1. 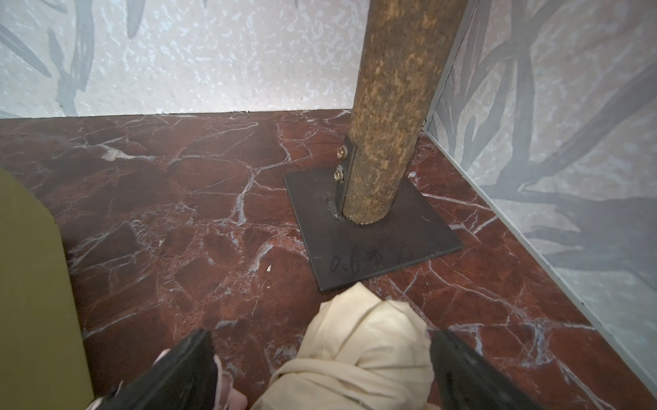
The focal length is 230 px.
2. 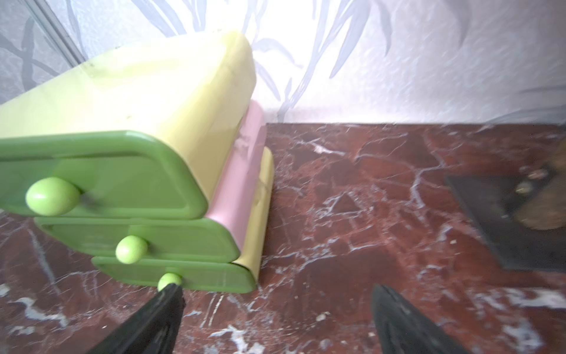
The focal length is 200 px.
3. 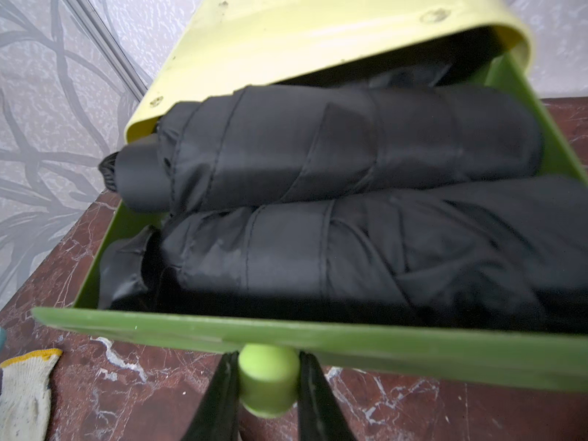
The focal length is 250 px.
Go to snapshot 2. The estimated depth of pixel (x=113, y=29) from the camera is 0.519 m.
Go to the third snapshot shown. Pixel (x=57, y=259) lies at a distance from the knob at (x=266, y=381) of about 0.582 m.
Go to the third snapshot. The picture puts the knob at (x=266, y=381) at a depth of 0.074 m.
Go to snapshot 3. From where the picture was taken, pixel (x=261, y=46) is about 0.131 m away.
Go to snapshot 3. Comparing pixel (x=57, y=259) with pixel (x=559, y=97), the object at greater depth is pixel (x=57, y=259).
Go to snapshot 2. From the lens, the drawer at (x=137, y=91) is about 0.159 m away.
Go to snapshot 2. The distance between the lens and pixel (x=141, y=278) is 0.257 m.
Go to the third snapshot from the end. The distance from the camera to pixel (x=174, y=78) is 0.363 m.
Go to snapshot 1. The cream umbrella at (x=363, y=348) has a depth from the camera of 0.107 m.
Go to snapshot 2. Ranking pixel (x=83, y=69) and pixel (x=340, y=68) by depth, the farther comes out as pixel (x=340, y=68).
